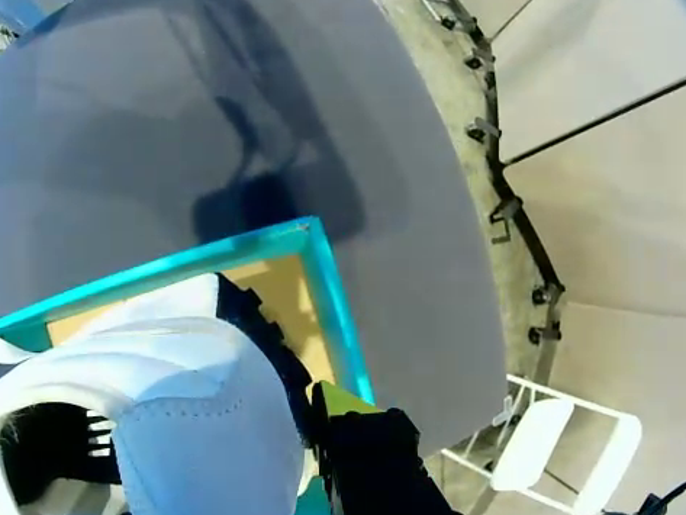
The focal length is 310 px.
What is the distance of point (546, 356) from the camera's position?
1.366 metres

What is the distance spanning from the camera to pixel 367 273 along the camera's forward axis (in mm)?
349

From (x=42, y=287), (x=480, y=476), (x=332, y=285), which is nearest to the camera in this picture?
(x=332, y=285)

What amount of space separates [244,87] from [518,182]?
1.203 metres

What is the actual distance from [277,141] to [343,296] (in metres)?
0.225

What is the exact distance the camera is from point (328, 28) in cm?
35.9

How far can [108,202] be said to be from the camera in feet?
0.946

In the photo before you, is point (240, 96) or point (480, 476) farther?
point (480, 476)

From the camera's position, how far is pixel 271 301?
319mm

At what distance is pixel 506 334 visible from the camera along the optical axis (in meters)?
1.304

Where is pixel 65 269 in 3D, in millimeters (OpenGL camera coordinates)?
(-346, -12, -271)

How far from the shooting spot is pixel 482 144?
51.71 inches

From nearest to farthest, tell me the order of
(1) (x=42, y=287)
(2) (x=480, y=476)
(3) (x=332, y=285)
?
(3) (x=332, y=285) → (1) (x=42, y=287) → (2) (x=480, y=476)

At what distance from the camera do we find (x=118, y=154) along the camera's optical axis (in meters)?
0.293

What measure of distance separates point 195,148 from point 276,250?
174mm

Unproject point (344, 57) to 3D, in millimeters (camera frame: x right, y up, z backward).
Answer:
(13, 275, -360)

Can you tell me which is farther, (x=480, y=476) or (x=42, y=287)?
(x=480, y=476)

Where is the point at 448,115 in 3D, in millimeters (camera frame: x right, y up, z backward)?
(519, 660, -1278)

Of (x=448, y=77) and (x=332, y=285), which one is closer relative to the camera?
(x=332, y=285)

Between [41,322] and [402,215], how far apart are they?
0.480 meters

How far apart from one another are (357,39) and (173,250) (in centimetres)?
38.3

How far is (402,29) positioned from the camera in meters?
1.264

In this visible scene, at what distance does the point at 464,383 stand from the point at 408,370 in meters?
0.096
